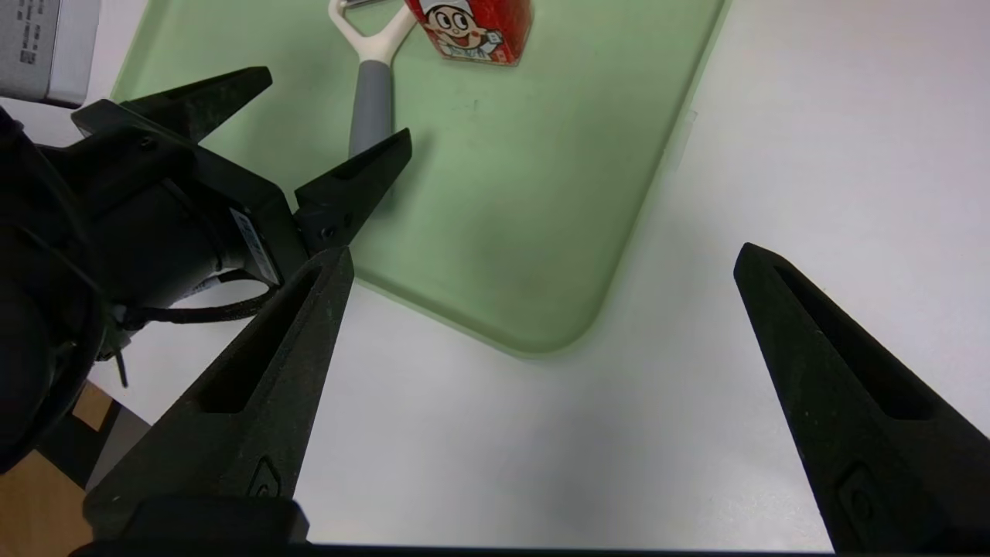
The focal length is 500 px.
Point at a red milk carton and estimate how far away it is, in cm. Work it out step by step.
Position in the image: (476, 28)
Opposite edges: (427, 32), (527, 32)
Span in pixels = 527 - 427 = 100 px
Physical span: about 5.1 cm
Depth = focal length * physical span / span in pixels = 500 * 5.1 / 100 = 25.5 cm
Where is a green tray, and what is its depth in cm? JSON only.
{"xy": [496, 237], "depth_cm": 26.0}
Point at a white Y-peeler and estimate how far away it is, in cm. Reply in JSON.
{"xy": [373, 121], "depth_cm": 27.4}
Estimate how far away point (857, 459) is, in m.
0.071
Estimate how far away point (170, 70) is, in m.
0.356
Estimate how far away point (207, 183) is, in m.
0.180
